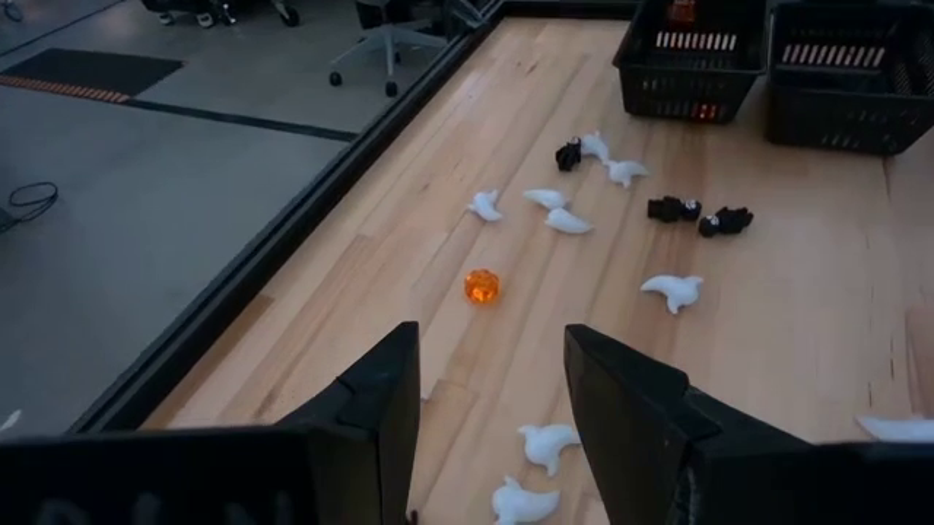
(1) For a person facing the camera, which one is on their left, the orange ball at <482, 282> or the white ghost at <679, 286>?
A) the white ghost B) the orange ball
Solution: A
(2) Reading the image from left to right, which do you come to first, the white ghost at <679, 286> or the orange ball at <482, 282>?
A) the orange ball B) the white ghost
Solution: A
